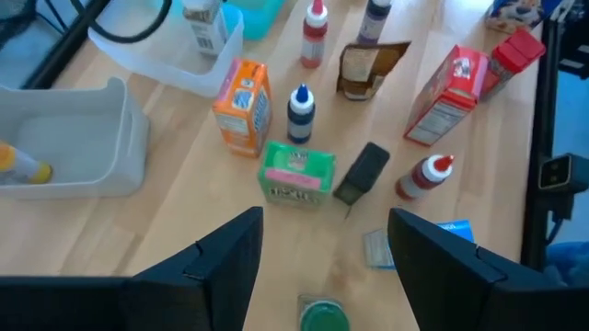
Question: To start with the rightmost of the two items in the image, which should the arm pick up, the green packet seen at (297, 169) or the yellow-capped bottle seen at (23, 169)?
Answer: The green packet.

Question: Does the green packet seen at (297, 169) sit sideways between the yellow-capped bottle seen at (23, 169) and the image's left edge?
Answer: No.

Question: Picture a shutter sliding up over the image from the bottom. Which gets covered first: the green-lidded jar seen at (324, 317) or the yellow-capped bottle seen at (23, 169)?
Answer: The green-lidded jar.

